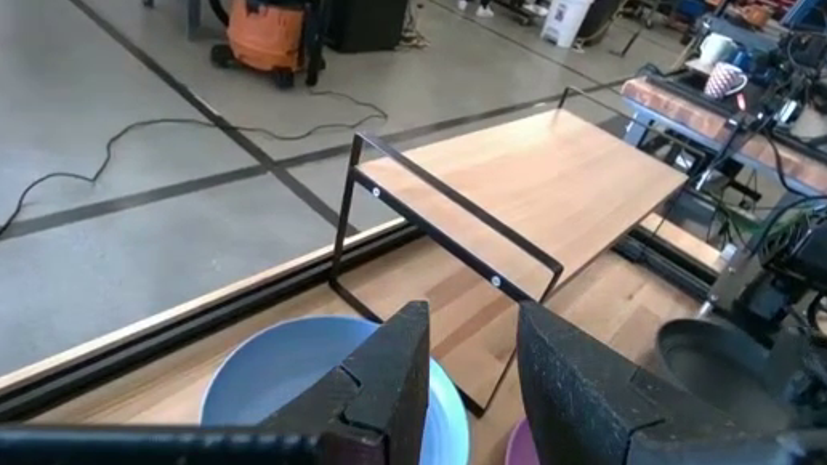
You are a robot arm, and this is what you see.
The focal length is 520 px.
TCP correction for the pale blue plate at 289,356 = left 0.13 meters / down 0.19 meters
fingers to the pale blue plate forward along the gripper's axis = 0.27 meters
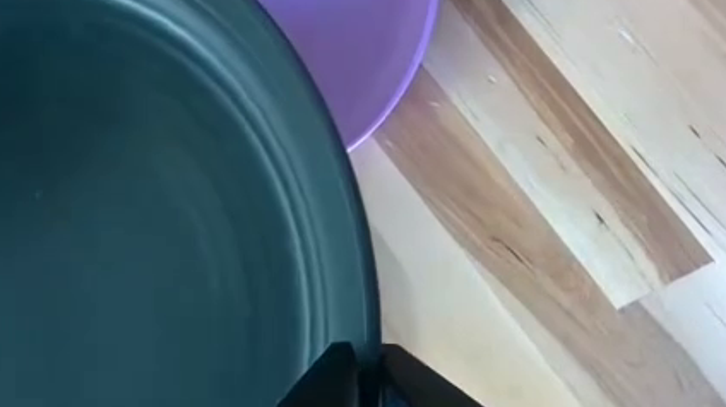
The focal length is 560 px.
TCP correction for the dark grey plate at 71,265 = left 0.08 meters / up 0.01 meters
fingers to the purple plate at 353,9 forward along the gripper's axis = 0.21 meters
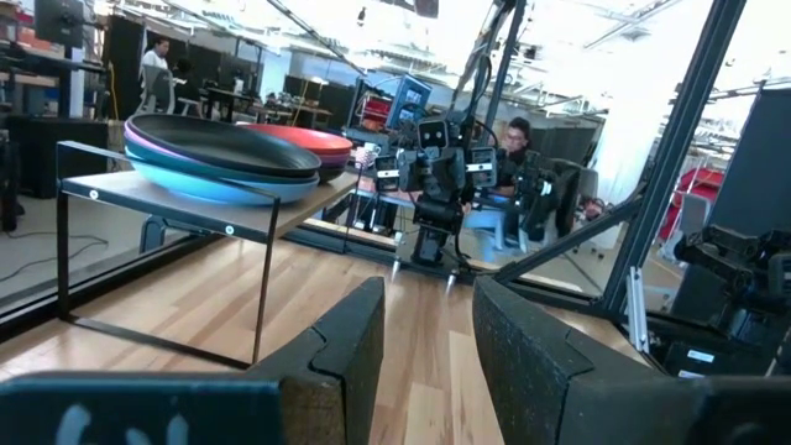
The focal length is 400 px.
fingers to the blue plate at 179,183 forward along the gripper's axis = 0.25 meters
